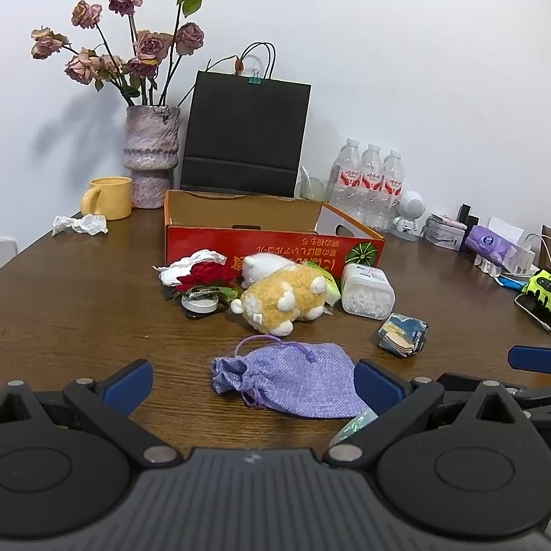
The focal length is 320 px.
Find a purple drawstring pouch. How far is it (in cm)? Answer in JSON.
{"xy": [301, 379], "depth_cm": 25.6}
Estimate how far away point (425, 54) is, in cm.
62.7
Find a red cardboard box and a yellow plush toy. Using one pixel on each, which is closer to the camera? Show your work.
Red cardboard box: pixel (207, 215), depth ≈ 56.5 cm
Yellow plush toy: pixel (294, 291), depth ≈ 33.2 cm
Comparison: 33.2 < 56.5
Closer: yellow plush toy
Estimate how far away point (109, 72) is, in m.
0.505
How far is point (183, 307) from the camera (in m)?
0.360
